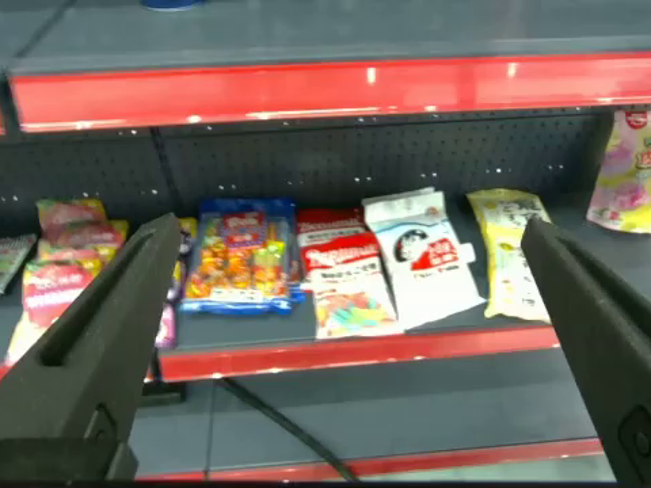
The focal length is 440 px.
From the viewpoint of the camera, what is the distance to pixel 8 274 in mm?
697

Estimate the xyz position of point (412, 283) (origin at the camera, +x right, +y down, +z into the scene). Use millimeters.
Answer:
(130, 61, 668)

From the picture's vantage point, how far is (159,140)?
0.69 metres

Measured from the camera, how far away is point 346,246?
694 mm

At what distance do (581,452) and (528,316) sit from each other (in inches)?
21.42

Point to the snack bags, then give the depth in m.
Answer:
(335, 271), 0.668 m

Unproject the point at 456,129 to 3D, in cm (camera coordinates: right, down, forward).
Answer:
(21.5, -18.9, 73.9)

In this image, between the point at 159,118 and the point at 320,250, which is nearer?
the point at 159,118

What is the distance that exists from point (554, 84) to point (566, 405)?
2.807 ft

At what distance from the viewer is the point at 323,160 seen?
753 millimetres

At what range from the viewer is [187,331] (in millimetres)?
631

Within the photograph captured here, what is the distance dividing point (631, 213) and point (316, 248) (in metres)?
0.55

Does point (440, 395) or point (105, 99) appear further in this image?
point (440, 395)

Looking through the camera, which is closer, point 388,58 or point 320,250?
point 388,58

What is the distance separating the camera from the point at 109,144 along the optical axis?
69.3cm

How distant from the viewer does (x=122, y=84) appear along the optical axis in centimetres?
33.1

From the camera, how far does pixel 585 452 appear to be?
0.96 m

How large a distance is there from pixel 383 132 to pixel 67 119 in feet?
1.62
